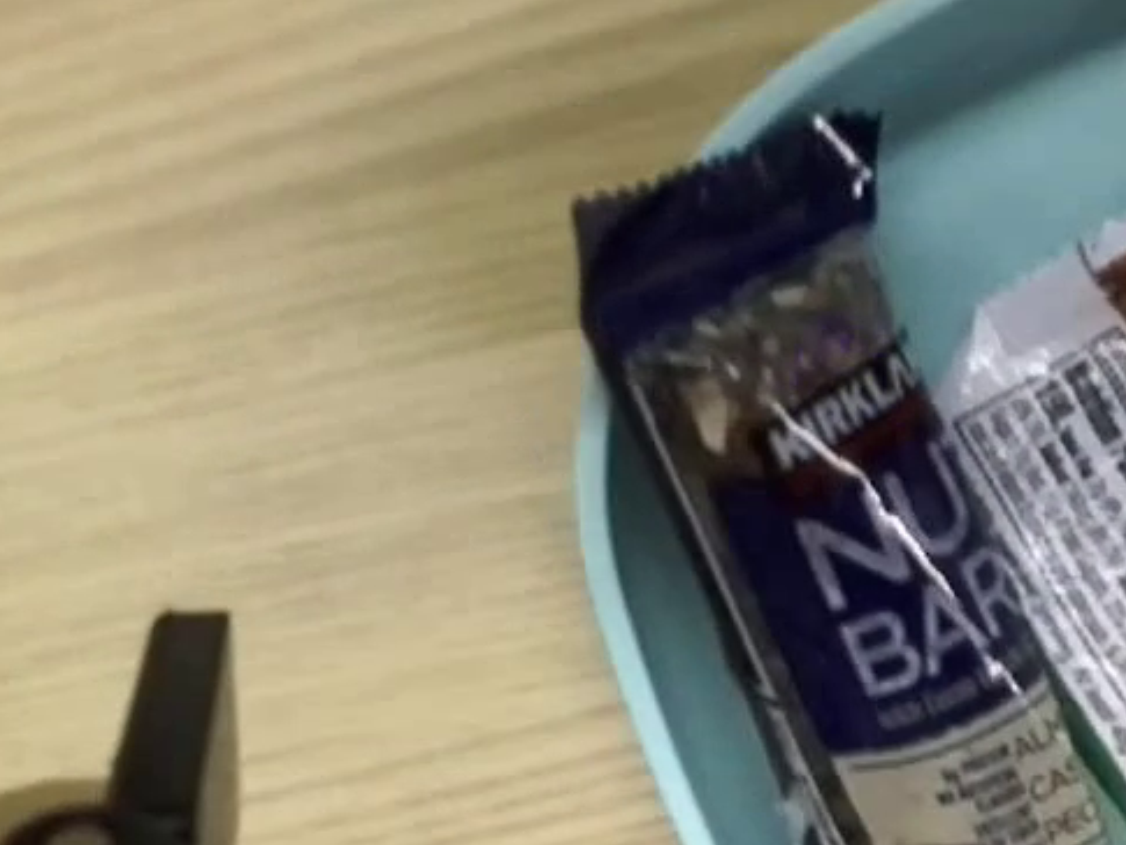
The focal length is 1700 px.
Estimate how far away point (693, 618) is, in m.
0.238
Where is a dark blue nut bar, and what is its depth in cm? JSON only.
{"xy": [878, 590], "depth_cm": 21.0}
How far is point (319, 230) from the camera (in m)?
0.243
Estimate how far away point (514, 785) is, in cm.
26.1
